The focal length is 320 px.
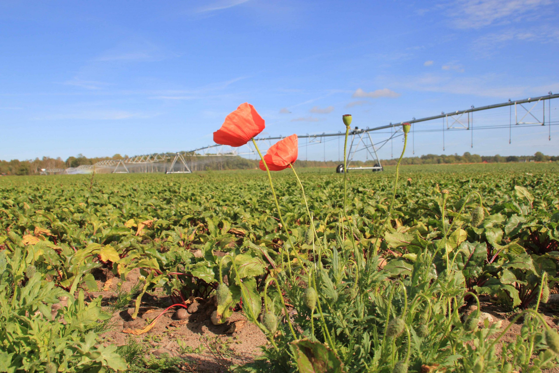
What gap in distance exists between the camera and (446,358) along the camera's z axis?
3.72ft

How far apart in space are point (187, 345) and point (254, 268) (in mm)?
716

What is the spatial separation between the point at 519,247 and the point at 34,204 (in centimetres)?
756

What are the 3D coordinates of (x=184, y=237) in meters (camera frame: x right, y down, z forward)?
(-1.02, 0.55, 3.47)

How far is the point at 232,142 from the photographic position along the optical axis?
1376 mm

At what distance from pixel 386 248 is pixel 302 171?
37.0m

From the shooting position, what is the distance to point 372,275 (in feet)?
4.67

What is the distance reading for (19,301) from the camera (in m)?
1.60

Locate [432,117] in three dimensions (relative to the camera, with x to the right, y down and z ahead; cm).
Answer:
(1398, -632, 2953)

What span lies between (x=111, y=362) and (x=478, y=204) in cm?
414

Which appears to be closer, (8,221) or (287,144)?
(287,144)

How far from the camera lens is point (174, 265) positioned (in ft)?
8.73

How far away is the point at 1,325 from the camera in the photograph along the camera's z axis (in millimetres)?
1397

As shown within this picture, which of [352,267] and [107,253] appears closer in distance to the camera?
[352,267]

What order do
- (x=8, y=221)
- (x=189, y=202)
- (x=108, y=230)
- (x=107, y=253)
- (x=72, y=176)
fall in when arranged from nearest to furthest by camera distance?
(x=107, y=253) < (x=108, y=230) < (x=8, y=221) < (x=189, y=202) < (x=72, y=176)

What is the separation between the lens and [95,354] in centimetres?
139

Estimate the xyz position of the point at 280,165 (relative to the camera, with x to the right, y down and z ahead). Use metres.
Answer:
(0.00, -0.09, 1.46)

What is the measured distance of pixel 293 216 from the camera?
3.92 metres

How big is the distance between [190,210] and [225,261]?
3086 mm

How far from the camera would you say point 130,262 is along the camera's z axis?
3.07 m

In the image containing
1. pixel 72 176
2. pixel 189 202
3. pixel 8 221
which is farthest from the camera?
pixel 72 176

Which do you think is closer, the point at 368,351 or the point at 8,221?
the point at 368,351

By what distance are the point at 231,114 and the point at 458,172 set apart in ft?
76.9
